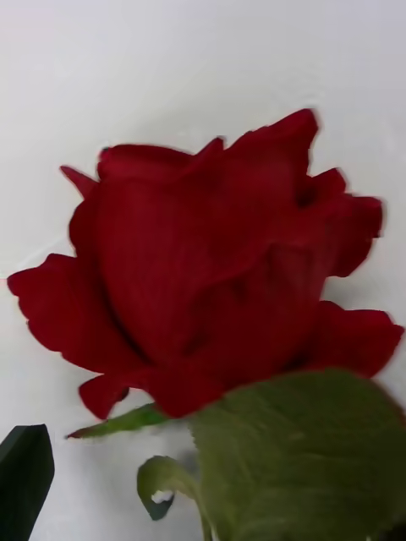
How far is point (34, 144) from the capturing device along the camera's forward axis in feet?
0.418

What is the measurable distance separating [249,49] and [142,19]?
43mm

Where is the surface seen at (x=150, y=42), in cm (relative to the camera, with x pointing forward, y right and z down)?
(12.5, -1.9, -8.7)

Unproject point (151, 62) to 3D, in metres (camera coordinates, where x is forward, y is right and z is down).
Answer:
(0.125, -0.019, -0.079)

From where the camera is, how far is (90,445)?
0.125 metres

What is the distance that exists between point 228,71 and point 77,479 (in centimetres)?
16.4

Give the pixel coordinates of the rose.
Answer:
[212, 270]

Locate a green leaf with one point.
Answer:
[296, 456]

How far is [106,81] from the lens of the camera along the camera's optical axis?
4.95 inches

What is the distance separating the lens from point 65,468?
0.125 m

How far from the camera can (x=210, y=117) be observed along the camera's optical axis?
0.123 metres

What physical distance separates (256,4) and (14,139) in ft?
0.344

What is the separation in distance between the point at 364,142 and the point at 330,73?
0.029 meters

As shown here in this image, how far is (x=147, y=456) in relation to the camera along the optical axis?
0.123 meters

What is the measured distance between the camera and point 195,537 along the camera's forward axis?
12.1 cm

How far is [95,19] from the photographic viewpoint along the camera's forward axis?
126 mm
